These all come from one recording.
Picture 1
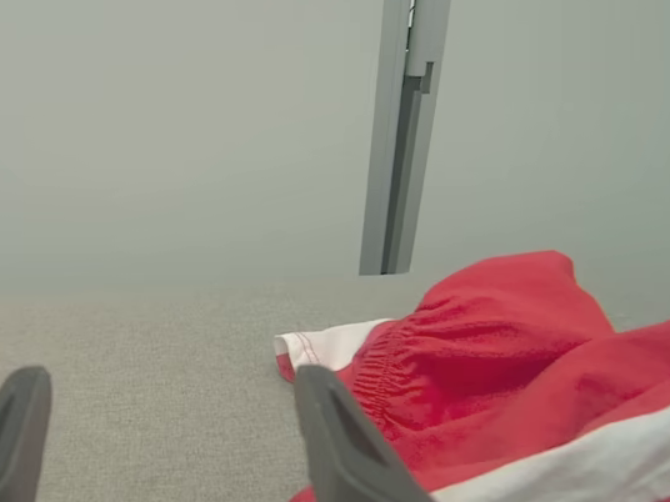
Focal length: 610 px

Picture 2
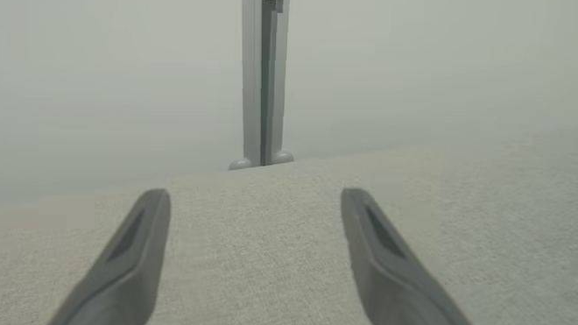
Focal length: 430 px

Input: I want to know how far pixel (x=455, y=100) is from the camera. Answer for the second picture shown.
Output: 81.7 cm
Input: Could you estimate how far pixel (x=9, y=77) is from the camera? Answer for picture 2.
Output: 53.2 cm
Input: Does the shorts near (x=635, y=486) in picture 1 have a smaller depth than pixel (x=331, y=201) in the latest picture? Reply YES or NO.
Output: YES
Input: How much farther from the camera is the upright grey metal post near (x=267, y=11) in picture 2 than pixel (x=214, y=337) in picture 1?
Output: 24.9 cm
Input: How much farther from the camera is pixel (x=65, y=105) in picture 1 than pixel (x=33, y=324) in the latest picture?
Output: 46.7 cm
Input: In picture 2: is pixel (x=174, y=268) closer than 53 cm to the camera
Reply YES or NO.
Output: YES
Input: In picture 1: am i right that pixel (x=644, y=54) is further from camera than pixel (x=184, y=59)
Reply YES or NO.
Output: YES
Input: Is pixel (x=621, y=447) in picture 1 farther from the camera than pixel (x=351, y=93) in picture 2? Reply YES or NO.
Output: NO
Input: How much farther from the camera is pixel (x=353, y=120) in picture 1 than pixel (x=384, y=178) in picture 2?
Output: 39.6 cm
